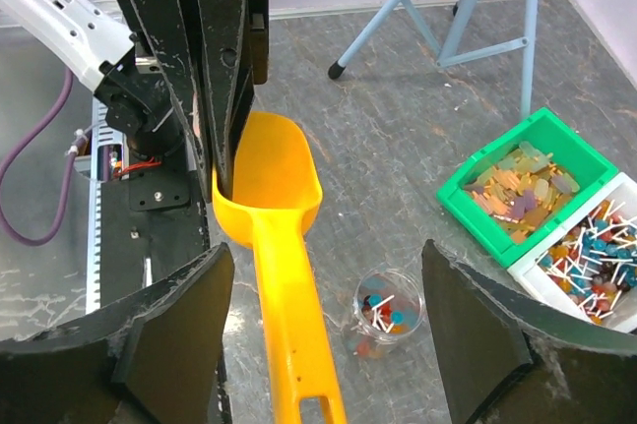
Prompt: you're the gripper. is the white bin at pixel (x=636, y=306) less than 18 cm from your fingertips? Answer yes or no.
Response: no

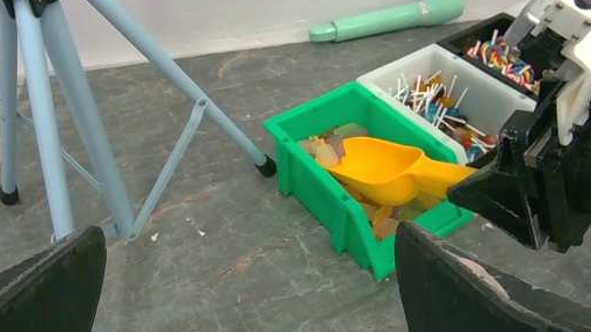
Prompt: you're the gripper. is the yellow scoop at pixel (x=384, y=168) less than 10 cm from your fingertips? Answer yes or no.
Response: no

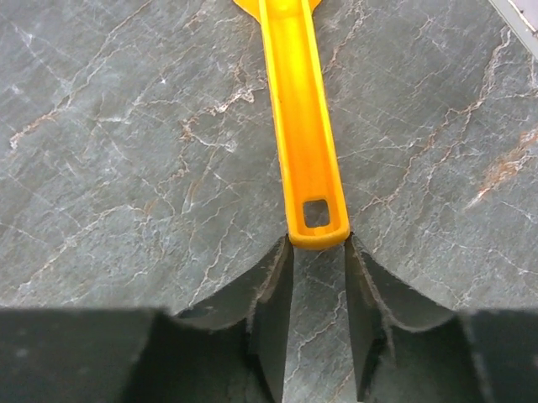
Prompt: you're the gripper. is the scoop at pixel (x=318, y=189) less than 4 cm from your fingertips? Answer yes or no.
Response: yes

